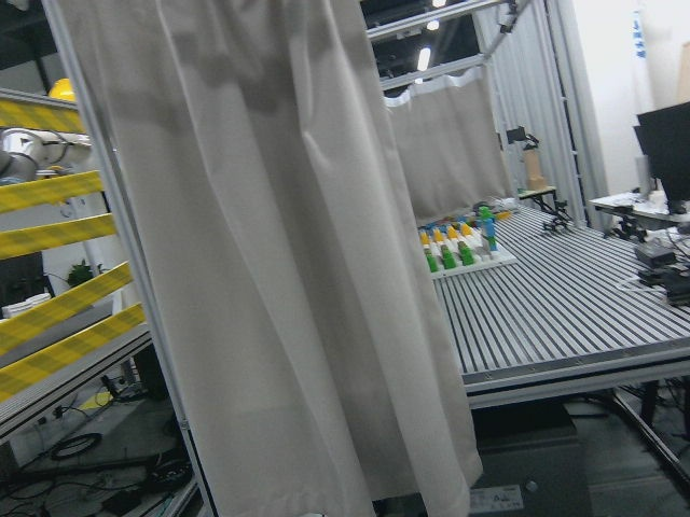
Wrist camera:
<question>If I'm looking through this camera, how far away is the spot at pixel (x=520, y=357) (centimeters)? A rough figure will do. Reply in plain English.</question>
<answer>Maybe 94 cm.</answer>
